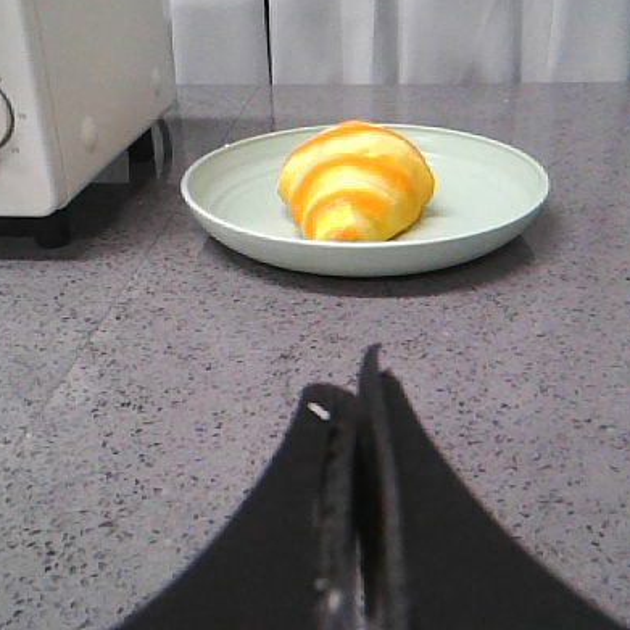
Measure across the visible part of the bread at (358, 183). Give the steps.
Actual span ~ 7.5 cm
Opposite edges: (294, 220), (417, 150)
Span in the image = sqrt((417 - 294)**2 + (220 - 150)**2) = 142 px
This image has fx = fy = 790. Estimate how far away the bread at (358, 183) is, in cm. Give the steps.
Distance from the camera = focal length * actual span / span in the image = 790 * 7.5 / 142 = 41.7 cm
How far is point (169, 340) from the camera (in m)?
0.329
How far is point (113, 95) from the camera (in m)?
0.450
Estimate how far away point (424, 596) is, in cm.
6.4
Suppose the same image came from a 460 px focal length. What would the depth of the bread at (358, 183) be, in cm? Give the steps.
Distance from the camera = focal length * actual span / span in the image = 460 * 7.5 / 142 = 24.3 cm
